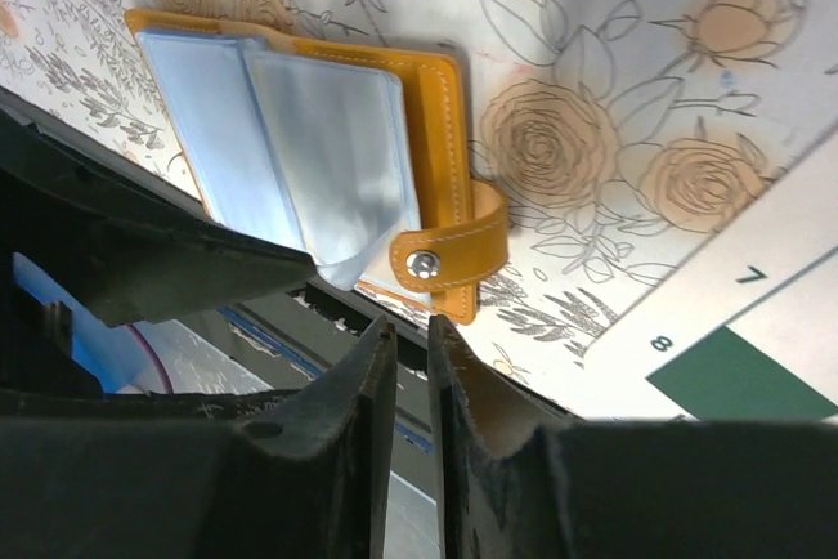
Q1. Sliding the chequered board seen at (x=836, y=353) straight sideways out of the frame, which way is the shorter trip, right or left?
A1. Right

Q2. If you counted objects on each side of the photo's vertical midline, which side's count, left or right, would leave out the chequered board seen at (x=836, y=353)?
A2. Left

